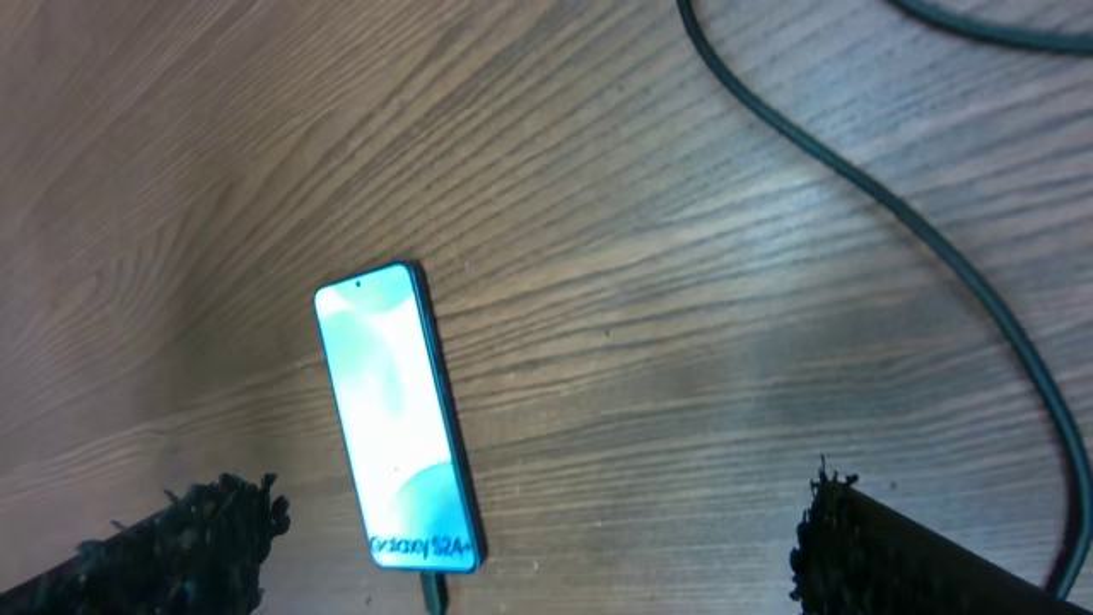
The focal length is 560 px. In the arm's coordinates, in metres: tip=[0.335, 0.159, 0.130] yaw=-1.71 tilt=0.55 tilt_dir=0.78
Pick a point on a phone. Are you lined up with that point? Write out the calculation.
Phone: pixel (378, 323)
Going straight down, the gripper lands at: (697, 360)
Gap right in the image ≈ -0.160 m
Gap up in the image ≈ 0.004 m
Image right, in the arm's axes = (cos(yaw), sin(yaw)) = (cos(-1.71), sin(-1.71)) = (-0.139, -0.990)
Image up, in the arm's axes = (-sin(yaw), cos(yaw)) = (0.990, -0.139)
Move = gap right × image right + gap up × image up = -0.160 × (-0.139, -0.990) + 0.004 × (0.990, -0.139) = (0.026, 0.158) m
Target = tip + move = (0.335, 0.159) + (0.026, 0.158) = (0.361, 0.317) m
Distance to move = √(0.026² + 0.158²) = 0.160 m
Lined up (within 0.02 m)? 0.160 ≥ 0.02, so no
